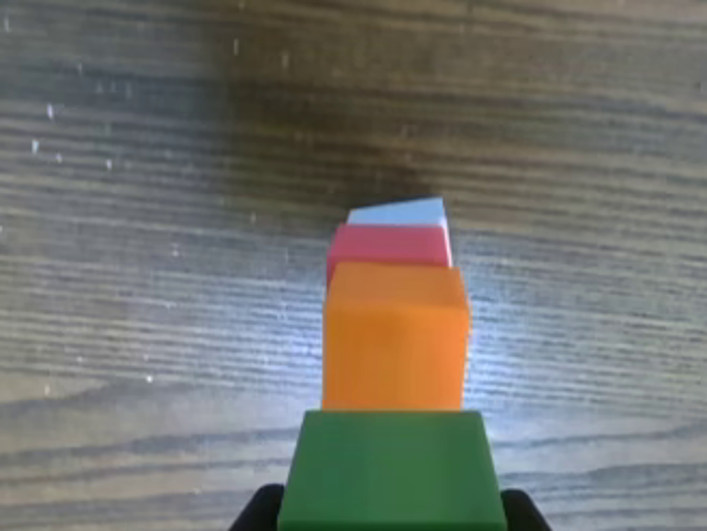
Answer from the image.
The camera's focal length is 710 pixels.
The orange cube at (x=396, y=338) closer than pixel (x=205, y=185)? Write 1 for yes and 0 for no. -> 1
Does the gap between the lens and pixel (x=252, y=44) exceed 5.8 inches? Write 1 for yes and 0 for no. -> 1
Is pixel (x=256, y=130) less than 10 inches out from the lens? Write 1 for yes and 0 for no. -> 1
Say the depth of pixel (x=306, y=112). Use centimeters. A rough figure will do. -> 19 centimeters.
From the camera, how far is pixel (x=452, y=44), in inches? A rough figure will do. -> 7 inches.
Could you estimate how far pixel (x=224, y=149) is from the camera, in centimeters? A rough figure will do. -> 20 centimeters.
